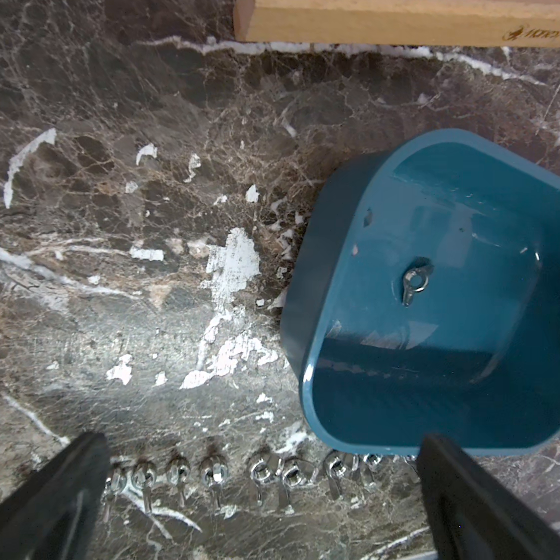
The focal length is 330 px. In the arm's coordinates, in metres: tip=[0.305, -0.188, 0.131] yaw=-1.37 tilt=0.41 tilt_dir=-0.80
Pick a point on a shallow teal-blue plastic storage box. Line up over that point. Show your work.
Shallow teal-blue plastic storage box: at (466, 364)
Spot straight below the gripper: (194, 301)
Offset right in the image: about 0.228 m
Offset up in the image: about -0.081 m
Image right, in the arm's axes = (cos(yaw), sin(yaw)) = (cos(-1.37), sin(-1.37)) = (0.199, -0.980)
Image up, in the arm's axes = (-sin(yaw), cos(yaw)) = (0.980, 0.199)
Move = offset right * image right + offset up * image up = 0.228 * (0.199, -0.980) + (-0.081) * (0.980, 0.199) = (-0.034, -0.240) m
New position = tip + move = (0.305, -0.188) + (-0.034, -0.240) = (0.271, -0.428) m
Length of the move = sqrt((-0.034)^2 + (-0.240)^2) = 0.242 m
Lined up to begin with (within 0.02 m)? 0.242 >= 0.02, so no
